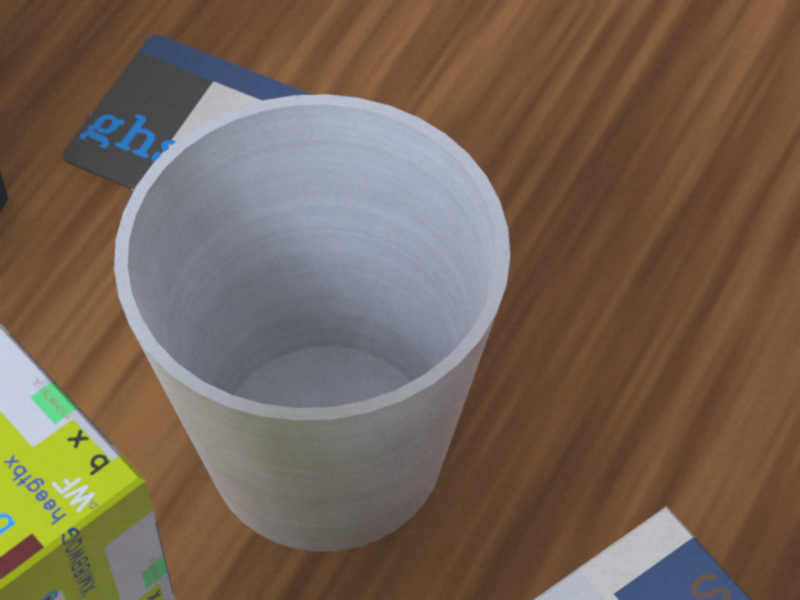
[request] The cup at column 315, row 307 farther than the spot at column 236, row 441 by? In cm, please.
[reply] Around 7.9 cm.
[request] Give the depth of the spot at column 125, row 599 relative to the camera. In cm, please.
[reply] Around 30.7 cm.
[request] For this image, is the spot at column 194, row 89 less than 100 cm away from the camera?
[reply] Yes.
